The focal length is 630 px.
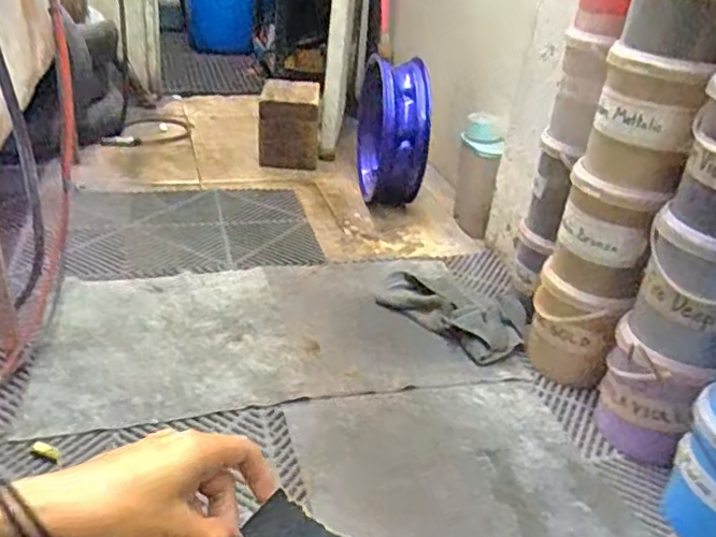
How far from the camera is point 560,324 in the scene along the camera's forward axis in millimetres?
964

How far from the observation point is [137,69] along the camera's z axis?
6.673ft

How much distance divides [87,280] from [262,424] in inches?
19.36

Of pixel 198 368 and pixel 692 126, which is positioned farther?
pixel 198 368

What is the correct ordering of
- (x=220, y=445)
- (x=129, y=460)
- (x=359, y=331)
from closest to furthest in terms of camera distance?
(x=129, y=460), (x=220, y=445), (x=359, y=331)

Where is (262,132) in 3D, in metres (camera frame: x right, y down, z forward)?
(-0.260, -0.371, 1.712)

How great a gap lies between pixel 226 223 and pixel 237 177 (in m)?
0.325

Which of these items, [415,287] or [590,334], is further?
[415,287]

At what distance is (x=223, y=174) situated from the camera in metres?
1.686

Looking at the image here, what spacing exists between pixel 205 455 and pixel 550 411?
27.27 inches

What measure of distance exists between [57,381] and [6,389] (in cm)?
6.3

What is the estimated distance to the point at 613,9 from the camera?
88.1cm

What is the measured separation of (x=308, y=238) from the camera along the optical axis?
136.6 centimetres

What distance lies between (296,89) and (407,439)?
122.8 centimetres

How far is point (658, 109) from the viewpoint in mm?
796

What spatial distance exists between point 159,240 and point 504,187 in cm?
73.4

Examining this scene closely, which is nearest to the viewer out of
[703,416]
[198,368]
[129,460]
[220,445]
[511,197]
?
[129,460]

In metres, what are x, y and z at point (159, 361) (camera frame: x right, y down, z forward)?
(-0.299, 0.140, 0.947)

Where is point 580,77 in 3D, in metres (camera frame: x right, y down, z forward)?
(0.338, -0.290, 0.955)

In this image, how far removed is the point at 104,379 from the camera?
0.909 meters

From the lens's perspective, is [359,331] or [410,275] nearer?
[359,331]

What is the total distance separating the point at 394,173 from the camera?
1494 mm

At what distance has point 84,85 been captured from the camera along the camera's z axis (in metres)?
1.715
